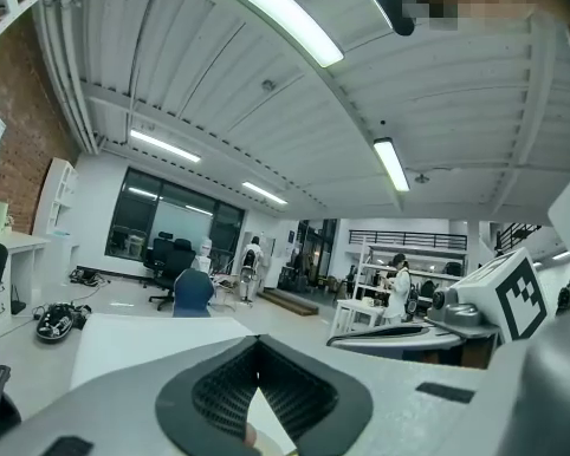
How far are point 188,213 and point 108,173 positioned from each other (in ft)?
7.18

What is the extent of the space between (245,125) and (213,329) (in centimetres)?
266.4

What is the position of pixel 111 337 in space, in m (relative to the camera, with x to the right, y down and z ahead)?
(-0.479, 0.303, 0.304)

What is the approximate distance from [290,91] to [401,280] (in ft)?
9.01

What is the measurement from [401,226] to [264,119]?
5.51 metres

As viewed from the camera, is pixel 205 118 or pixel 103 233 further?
pixel 103 233

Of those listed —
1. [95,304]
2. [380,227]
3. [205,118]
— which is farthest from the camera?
[380,227]

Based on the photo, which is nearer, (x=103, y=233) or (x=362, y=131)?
(x=362, y=131)

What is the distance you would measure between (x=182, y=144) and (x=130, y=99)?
1.33m

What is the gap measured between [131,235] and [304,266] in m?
4.73

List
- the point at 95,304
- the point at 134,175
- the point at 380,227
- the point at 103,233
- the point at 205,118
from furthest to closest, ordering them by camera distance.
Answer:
the point at 380,227 → the point at 134,175 → the point at 103,233 → the point at 205,118 → the point at 95,304

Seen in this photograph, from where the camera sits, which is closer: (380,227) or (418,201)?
(418,201)

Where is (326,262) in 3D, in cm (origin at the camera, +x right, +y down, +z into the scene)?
(131.8, 106.3, 552.4)

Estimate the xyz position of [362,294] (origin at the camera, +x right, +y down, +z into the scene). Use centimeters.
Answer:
(174.5, 142.8, 373.2)

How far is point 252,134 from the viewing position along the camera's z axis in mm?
2612

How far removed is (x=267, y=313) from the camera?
11.692 ft

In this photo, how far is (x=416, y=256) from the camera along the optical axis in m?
3.41

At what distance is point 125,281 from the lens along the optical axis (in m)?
2.67

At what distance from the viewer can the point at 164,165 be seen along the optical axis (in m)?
3.71

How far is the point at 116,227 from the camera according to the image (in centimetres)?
298.4

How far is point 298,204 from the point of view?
489.4 cm

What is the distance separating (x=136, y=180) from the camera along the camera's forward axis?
3.37m

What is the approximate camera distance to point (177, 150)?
8.186ft
